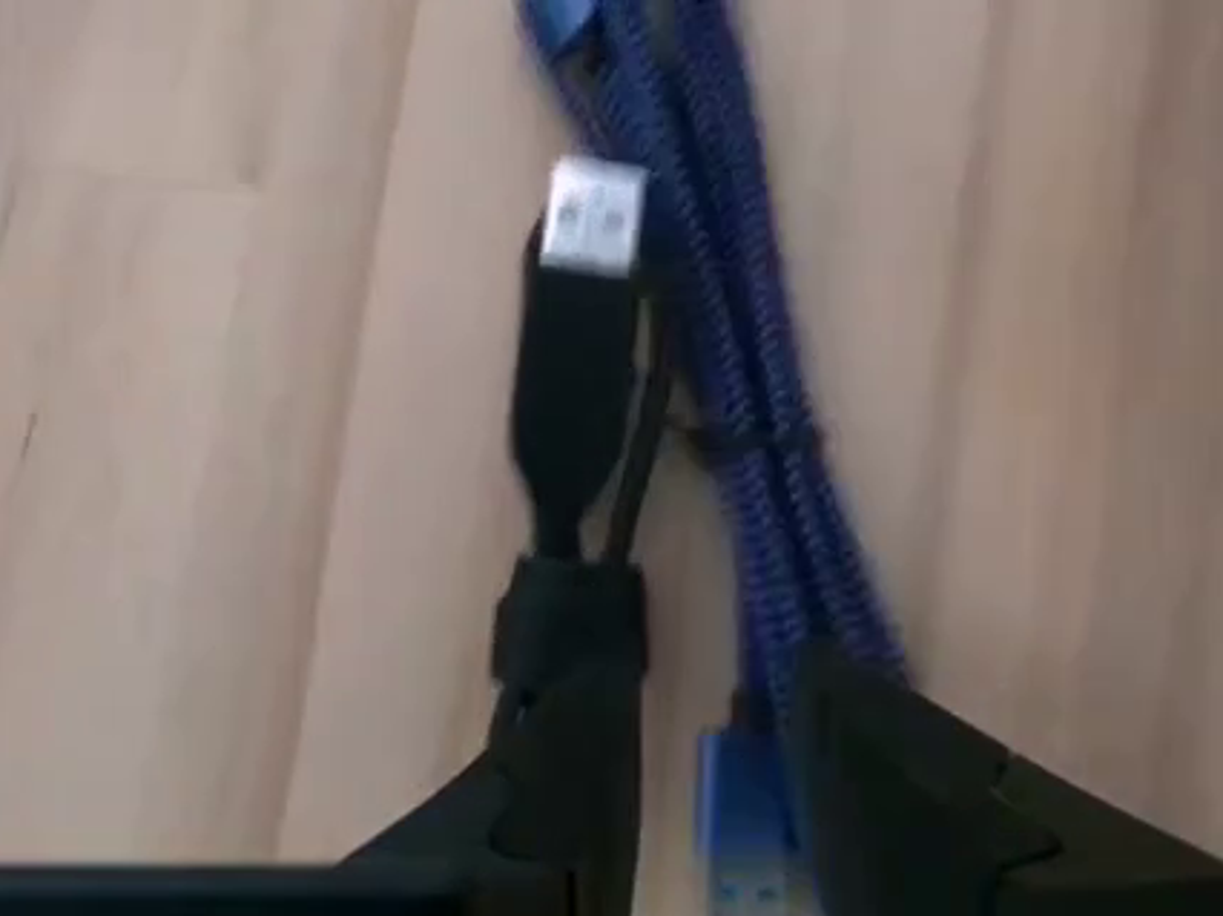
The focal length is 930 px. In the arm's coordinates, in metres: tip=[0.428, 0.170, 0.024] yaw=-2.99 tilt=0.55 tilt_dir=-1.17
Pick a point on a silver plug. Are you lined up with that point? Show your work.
Silver plug: at (581, 317)
Where the gripper would land: (733, 689)
Gap right in the image ≈ -0.018 m
Gap up in the image ≈ 0.048 m
Image right, in the arm's axes = (cos(yaw), sin(yaw)) = (cos(-2.99), sin(-2.99)) = (-0.989, -0.151)
Image up, in the arm's axes = (-sin(yaw), cos(yaw)) = (0.151, -0.989)
Move = gap right * image right + gap up * image up = -0.018 * (-0.989, -0.151) + 0.048 * (0.151, -0.989) = (0.025, -0.045) m
Goal = tip + move = (0.428, 0.170) + (0.025, -0.045) = (0.453, 0.125) m
Length of the move = sqrt(0.025^2 + (-0.045)^2) = 0.051 m
Lined up (within 0.02 m)? 0.051 >= 0.02, so no
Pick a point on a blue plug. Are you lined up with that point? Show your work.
Blue plug: at (750, 860)
Where the gripper would land: (733, 689)
Gap right in the image ≈ 0.002 m
Gap up in the image ≈ -0.024 m
Image right, in the arm's axes = (cos(yaw), sin(yaw)) = (cos(-2.99), sin(-2.99)) = (-0.989, -0.151)
Image up, in the arm's axes = (-sin(yaw), cos(yaw)) = (0.151, -0.989)
Move = gap right * image right + gap up * image up = 0.002 * (-0.989, -0.151) + (-0.024) * (0.151, -0.989) = (-0.006, 0.023) m
Goal = tip + move = (0.428, 0.170) + (-0.006, 0.023) = (0.422, 0.193) m
Length of the move = sqrt((-0.006)^2 + 0.023^2) = 0.024 m
Lined up (within 0.02 m)? 0.024 >= 0.02, so no
